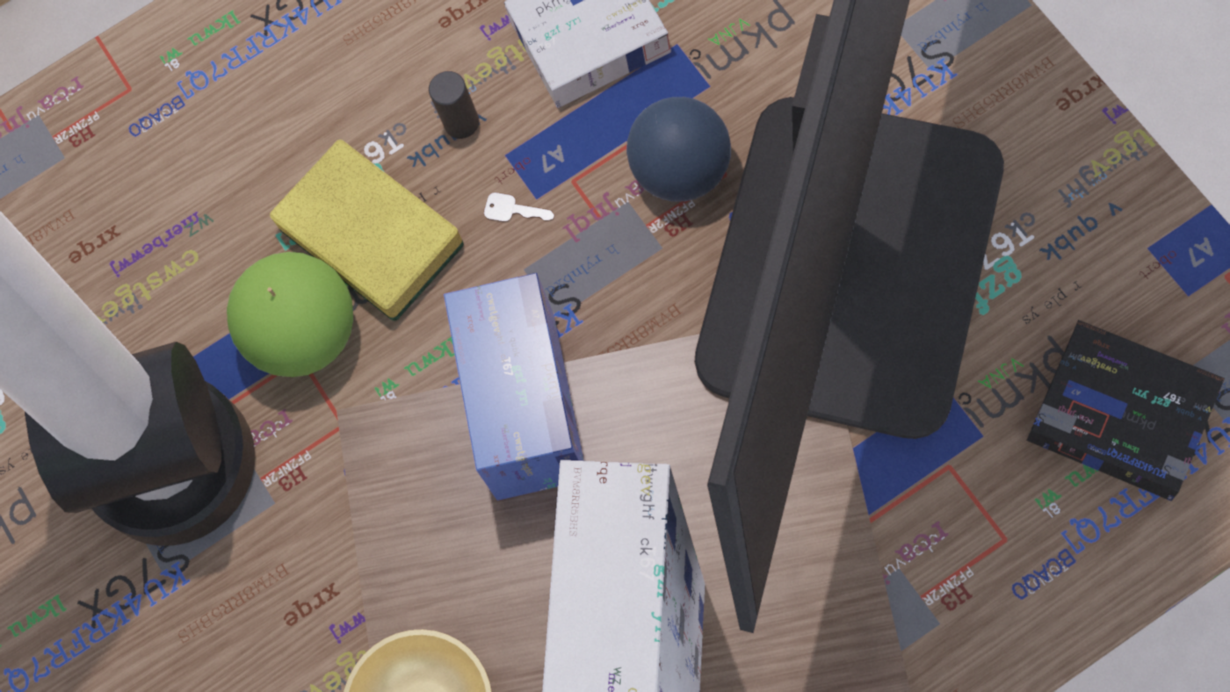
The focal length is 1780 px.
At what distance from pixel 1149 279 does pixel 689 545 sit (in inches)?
15.34

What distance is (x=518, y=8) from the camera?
1247 mm

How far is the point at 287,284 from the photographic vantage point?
114.7 centimetres

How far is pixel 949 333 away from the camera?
3.792 ft

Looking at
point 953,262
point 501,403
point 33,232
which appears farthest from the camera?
point 33,232

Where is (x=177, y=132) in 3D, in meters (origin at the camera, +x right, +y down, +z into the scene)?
(-0.315, -0.154, 1.277)

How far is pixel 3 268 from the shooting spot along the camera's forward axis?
889 millimetres

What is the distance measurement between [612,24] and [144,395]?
1.366 feet

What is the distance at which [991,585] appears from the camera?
111.4cm

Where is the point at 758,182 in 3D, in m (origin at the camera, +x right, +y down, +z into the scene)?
(0.097, -0.111, 1.204)

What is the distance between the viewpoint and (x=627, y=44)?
122.9cm

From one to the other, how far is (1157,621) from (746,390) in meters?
1.30

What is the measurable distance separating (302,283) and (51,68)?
0.31 metres

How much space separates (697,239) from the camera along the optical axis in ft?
3.97

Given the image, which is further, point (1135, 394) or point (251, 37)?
point (251, 37)

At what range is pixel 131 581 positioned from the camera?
3.848ft

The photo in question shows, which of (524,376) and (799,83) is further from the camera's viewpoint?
(524,376)
